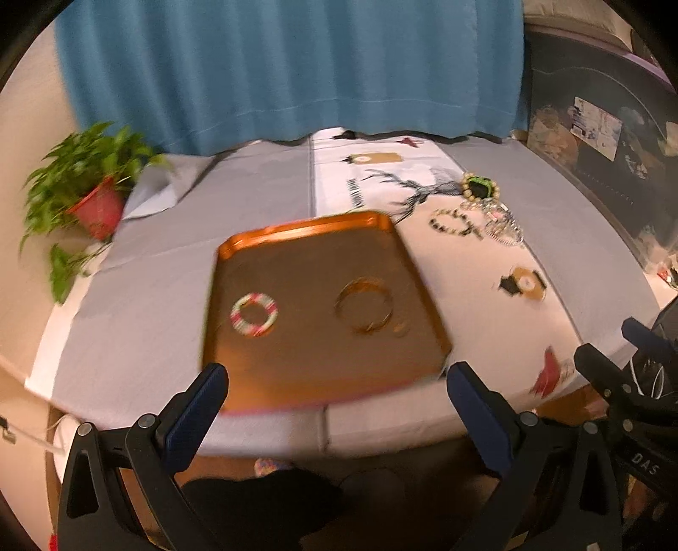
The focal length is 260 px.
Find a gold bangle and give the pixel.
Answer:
(363, 305)

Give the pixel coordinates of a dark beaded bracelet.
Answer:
(451, 222)

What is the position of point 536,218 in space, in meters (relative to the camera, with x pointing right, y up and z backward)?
(0.362, 0.124, -0.359)

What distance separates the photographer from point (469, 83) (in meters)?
0.428

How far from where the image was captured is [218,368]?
0.098 metres

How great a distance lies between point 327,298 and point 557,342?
28.7 centimetres

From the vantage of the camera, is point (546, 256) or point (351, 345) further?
point (546, 256)

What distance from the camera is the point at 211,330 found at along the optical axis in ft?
0.889

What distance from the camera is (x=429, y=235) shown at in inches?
13.66

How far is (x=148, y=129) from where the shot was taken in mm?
459

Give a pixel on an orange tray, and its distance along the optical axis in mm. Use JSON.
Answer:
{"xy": [262, 237], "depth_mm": 372}

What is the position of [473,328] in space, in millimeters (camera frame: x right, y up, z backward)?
(148, -44, -253)

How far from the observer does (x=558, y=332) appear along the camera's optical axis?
23.0 cm

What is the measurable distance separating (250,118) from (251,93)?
7.1cm

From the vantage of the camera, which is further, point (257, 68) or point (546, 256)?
point (257, 68)

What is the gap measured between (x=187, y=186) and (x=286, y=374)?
52.6 centimetres

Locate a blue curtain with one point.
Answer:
(292, 63)

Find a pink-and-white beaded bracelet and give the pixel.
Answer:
(254, 314)

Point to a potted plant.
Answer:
(90, 190)

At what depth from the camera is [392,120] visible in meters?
0.539

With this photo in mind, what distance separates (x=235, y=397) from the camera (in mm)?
230

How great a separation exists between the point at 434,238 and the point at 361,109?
16.06 inches

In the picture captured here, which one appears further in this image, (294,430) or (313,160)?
(313,160)
